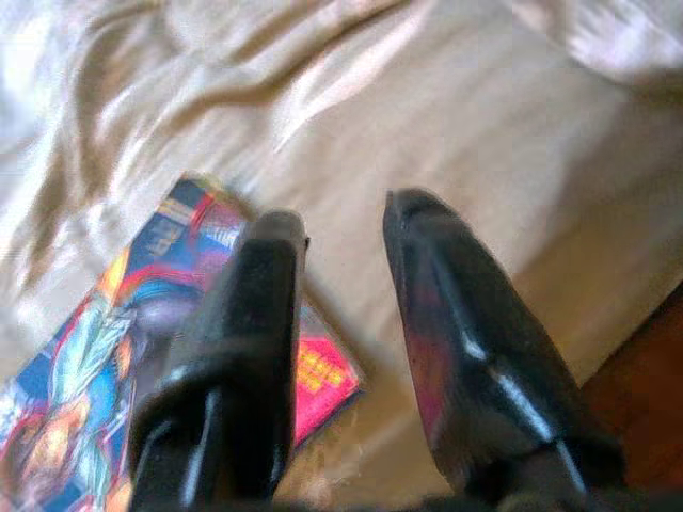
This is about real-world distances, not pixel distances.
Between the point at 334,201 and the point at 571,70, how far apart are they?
0.115 m

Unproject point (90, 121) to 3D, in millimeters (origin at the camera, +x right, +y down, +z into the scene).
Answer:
(-166, -87, 282)

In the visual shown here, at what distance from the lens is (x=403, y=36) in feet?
0.655

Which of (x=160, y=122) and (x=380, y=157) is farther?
(x=160, y=122)

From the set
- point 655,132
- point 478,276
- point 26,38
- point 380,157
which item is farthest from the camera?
point 26,38

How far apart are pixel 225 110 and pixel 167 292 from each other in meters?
0.107

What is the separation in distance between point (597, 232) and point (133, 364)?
221 mm

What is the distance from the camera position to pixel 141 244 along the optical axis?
23.4cm

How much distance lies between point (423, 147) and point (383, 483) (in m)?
0.147

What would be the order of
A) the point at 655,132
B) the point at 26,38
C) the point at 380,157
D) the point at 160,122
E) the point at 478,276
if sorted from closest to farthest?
the point at 478,276 < the point at 655,132 < the point at 380,157 < the point at 160,122 < the point at 26,38

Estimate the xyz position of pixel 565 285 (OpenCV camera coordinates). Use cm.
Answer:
(9.4, 1.4, 17.4)

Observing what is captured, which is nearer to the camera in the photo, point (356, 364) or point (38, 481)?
point (356, 364)

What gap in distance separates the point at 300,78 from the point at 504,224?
131mm

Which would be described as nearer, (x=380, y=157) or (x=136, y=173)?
(x=380, y=157)

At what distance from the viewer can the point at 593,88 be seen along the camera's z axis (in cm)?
16.7

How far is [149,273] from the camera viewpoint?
226 mm

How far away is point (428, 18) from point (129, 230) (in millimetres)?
202

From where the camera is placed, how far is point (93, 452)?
21.3cm

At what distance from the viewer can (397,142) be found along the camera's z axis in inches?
7.76

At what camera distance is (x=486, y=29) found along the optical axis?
0.610 ft

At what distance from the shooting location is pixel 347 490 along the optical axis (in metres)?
0.182

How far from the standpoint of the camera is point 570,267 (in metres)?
0.173

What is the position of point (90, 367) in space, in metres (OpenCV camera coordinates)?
(-0.133, 0.062, 0.228)
